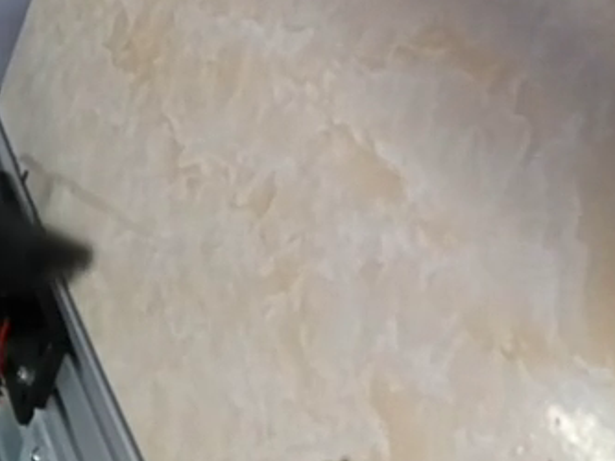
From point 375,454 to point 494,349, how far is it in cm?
6.0

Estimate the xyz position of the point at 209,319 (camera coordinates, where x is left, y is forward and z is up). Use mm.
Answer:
(41, 396, -38)

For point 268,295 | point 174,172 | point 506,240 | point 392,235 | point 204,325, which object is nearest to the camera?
point 506,240

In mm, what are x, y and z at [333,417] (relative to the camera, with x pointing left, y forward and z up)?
(-9, 319, -64)

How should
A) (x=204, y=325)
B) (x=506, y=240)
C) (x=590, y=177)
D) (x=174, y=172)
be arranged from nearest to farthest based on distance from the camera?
(x=590, y=177)
(x=506, y=240)
(x=204, y=325)
(x=174, y=172)

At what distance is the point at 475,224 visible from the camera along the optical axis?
27.9cm

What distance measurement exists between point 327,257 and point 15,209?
1.143 ft

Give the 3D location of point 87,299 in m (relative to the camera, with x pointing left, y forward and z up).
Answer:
(0.119, 0.505, -0.037)

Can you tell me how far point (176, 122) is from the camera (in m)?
0.451

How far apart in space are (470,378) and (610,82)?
94 millimetres

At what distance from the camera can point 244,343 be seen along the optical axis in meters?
0.371

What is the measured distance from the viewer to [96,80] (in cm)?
54.4

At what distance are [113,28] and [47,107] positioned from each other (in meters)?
0.101

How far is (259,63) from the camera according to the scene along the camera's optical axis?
1.299 feet

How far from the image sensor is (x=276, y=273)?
0.360 m

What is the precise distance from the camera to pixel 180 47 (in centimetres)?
46.1

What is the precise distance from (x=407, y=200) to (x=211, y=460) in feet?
0.479

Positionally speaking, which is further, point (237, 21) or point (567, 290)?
point (237, 21)

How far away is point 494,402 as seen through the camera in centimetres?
26.1

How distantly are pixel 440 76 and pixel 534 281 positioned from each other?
8.1 cm

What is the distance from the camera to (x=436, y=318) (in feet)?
0.936

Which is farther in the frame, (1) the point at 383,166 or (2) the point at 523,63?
(1) the point at 383,166
